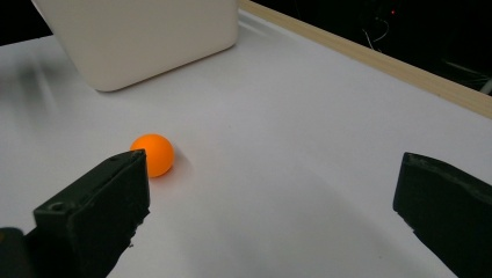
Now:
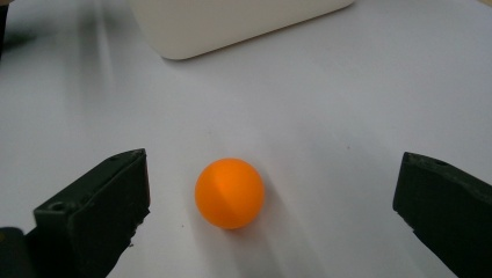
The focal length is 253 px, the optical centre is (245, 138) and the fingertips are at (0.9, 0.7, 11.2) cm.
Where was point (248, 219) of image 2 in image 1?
[164, 169]
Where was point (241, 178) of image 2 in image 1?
[157, 144]
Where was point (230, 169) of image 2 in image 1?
[149, 139]
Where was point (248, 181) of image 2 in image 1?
[161, 144]
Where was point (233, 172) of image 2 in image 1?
[152, 140]
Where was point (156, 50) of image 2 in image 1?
[91, 85]
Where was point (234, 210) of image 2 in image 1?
[154, 161]
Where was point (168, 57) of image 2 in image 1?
[102, 89]
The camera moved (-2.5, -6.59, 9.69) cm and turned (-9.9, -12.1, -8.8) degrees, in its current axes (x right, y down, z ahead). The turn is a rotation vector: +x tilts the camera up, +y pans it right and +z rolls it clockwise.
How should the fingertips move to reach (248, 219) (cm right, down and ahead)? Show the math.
Same point in image 1: (164, 169)
Lens distortion: small
Without the rotation = (164, 169) rotated by (9.9, 12.1, 8.8) degrees = (220, 117)
Disparity in y = 117 - 219 = -102 px
Pixels from centre = 117 - 138 = -21 px
Depth = (focal length * move down - pixels from centre * move ahead) / disparity = (253 * (-6.59) - (-21) * 9.69) / (-102) = (-1667.27 - (-203.49)) / (-102) = -1463.78 / (-102) = 14.4 cm
Right of the camera = (x - centre x) * depth / focal length = (248 - 245) * 14.4 / 253 = 0.2 cm
Down from the camera = (y - centre y) * depth / focal length = (219 - 138) * 14.4 / 253 = 4.6 cm
From the fingertips = (right, down, depth) - fingertips = (0.2, 4.6, 14.4) - (0.9, 0.7, 11.2) = (-0.7, 3.9, 3.2) cm
Would closing now pinch that exact spot? no
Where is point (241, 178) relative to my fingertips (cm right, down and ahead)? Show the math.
Same point in image 1: (157, 144)
Lens distortion: small
Without the rotation = (157, 144) rotated by (9.9, 12.1, 8.8) degrees = (216, 92)
Disparity in y = 92 - 178 = -86 px
Pixels from centre = 92 - 138 = -46 px
Depth = (focal length * move down - pixels from centre * move ahead) / disparity = (253 * (-6.59) - (-46) * 9.69) / (-86) = (-1667.27 - (-445.74)) / (-86) = -1221.53 / (-86) = 14.2 cm
Right of the camera = (x - centre x) * depth / focal length = (241 - 245) * 14.2 / 253 = -0.2 cm
Down from the camera = (y - centre y) * depth / focal length = (178 - 138) * 14.2 / 253 = 2.2 cm
From the fingertips = (right, down, depth) - fingertips = (-0.2, 2.2, 14.2) - (0.9, 0.7, 11.2) = (-1.1, 1.5, 3.0) cm
Would closing now pinch that exact spot? no
